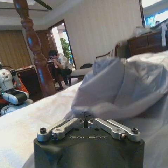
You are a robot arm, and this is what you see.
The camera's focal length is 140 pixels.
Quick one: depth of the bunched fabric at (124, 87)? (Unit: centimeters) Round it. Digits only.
30
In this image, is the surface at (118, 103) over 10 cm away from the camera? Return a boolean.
True
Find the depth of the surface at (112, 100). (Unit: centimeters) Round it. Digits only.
29
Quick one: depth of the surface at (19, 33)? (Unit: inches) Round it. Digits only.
201
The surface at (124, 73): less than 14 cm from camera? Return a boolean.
False
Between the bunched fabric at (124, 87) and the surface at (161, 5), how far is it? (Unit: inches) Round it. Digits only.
131
